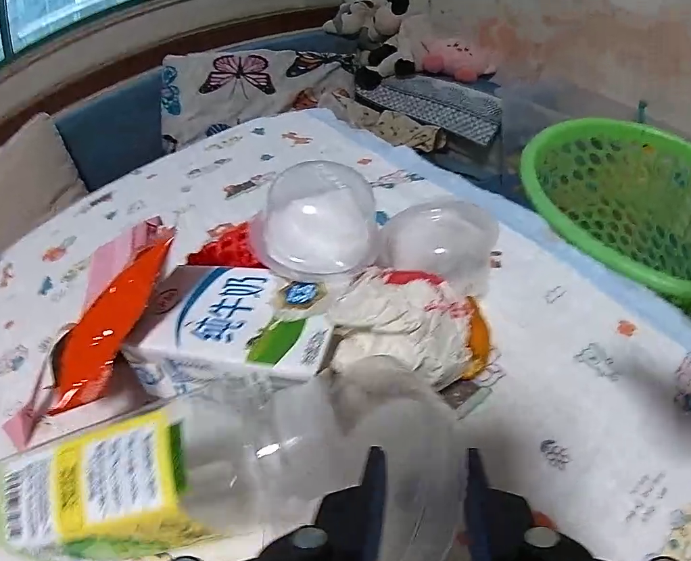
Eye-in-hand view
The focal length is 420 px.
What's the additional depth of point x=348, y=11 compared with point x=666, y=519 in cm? 109.9 cm
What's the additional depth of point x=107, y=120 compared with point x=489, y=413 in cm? 80.4 cm
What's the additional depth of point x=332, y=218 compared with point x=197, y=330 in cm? 2.8 cm
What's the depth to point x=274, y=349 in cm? 16.9 cm
